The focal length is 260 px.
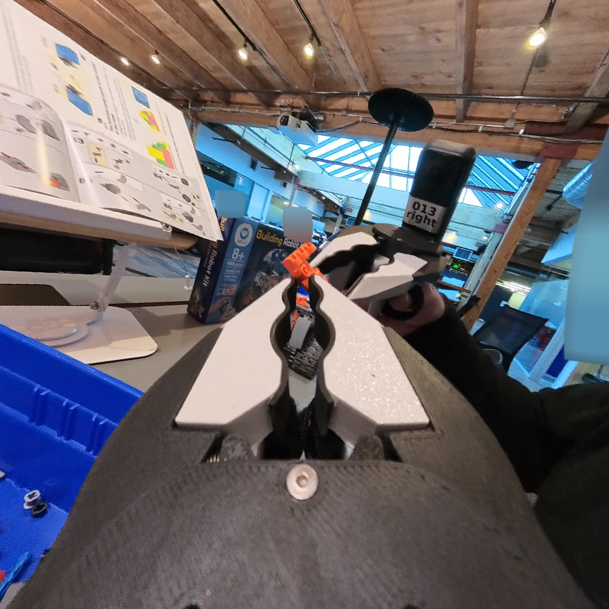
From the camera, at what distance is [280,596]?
1.46 inches

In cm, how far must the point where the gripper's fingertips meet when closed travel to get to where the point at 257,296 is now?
47.2

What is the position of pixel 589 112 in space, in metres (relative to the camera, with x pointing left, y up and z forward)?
(-3.030, 2.041, 2.720)

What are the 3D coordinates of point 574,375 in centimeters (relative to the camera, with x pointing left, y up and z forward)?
(-350.1, -92.2, 330.8)

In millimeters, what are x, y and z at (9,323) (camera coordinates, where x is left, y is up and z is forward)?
(370, -23, 320)

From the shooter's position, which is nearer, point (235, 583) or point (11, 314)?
point (235, 583)

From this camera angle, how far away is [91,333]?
362 millimetres

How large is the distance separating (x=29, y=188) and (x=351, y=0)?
4.05 m

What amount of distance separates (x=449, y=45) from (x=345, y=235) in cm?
415.2

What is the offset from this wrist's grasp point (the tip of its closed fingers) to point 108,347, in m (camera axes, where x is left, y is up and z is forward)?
(0.264, -0.073, 0.193)

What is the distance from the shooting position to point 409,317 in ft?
0.86

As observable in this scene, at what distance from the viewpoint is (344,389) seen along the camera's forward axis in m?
0.07

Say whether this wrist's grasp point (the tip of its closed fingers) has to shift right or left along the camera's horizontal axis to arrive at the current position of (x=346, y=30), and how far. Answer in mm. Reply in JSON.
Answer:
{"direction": "right", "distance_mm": 466}

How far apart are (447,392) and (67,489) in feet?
0.79

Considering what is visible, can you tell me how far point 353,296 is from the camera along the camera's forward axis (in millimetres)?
169

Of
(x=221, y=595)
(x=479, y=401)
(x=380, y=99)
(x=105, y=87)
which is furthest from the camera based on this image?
(x=380, y=99)

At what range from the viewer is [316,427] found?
24.0 centimetres

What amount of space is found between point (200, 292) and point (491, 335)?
2590mm

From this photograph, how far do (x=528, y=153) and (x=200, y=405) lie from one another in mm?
4784

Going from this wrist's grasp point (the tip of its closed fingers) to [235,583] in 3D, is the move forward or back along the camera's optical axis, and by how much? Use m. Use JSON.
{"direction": "back", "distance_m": 0.114}

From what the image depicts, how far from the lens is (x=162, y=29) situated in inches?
169.56

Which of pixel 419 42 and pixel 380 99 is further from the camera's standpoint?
pixel 419 42

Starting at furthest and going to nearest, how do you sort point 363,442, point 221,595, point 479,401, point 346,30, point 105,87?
point 346,30
point 105,87
point 479,401
point 363,442
point 221,595

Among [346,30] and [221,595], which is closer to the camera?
[221,595]

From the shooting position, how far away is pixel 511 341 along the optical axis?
6.816 ft

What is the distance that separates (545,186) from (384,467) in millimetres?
4598

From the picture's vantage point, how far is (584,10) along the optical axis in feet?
7.00
